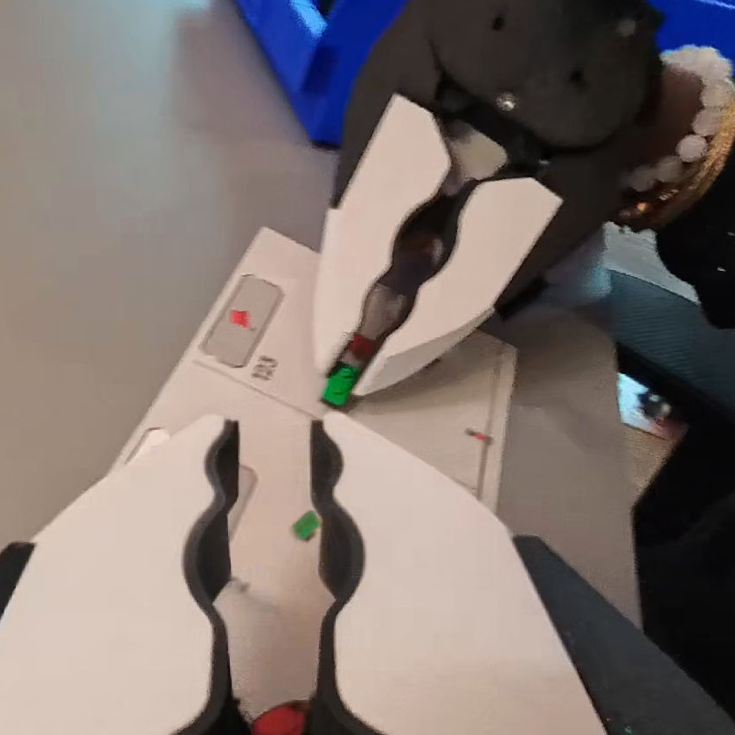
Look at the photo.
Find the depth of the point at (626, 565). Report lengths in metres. roughly 0.268 metres
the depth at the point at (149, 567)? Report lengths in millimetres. roughly 85 millimetres
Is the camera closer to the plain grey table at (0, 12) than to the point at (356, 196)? no
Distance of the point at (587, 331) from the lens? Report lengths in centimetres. roughly 36.7 centimetres
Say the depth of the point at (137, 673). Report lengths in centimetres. roughly 7.0 centimetres
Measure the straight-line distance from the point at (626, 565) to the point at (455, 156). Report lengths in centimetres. roughly 16.2 centimetres
